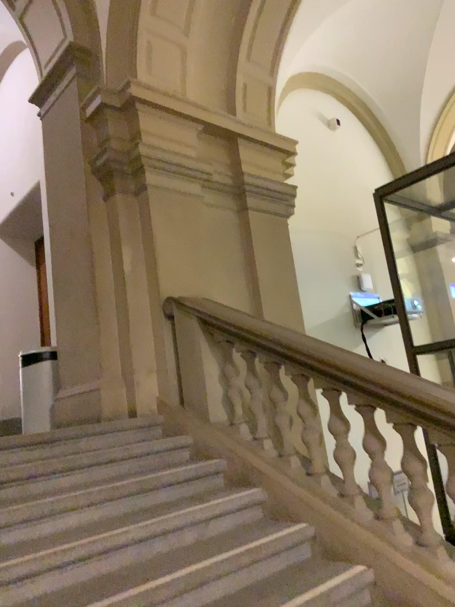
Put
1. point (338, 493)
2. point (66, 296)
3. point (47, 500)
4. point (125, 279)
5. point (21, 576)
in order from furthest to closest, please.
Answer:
1. point (66, 296)
2. point (125, 279)
3. point (338, 493)
4. point (47, 500)
5. point (21, 576)

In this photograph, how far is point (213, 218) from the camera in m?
4.39

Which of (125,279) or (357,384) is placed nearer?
(357,384)

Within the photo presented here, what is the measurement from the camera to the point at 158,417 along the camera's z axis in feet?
11.9

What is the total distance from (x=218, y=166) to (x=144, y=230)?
106cm

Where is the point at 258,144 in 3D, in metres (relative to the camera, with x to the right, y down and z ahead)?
(0.30, -1.44, 4.77)

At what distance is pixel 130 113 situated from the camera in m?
4.05

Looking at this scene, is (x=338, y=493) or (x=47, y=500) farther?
(x=338, y=493)

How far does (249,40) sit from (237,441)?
12.5 feet

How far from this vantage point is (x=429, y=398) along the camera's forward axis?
2256 mm

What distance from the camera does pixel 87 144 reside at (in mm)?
4066

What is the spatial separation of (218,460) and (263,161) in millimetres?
2878

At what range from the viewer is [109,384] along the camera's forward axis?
3625 mm

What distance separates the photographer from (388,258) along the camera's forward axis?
4570 mm

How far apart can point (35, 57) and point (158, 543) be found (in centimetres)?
435

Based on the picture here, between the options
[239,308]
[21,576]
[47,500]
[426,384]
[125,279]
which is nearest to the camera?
[21,576]

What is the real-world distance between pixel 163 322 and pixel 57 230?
1.39 meters

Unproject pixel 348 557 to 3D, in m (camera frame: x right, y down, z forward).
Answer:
(0.58, 1.23, 2.38)

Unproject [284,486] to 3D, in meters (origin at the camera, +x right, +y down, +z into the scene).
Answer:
(0.31, 1.01, 2.69)

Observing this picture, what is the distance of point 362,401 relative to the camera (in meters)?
2.51

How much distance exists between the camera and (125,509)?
8.18 ft

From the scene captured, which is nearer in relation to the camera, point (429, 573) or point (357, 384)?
point (429, 573)

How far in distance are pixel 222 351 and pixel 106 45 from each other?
8.91 feet
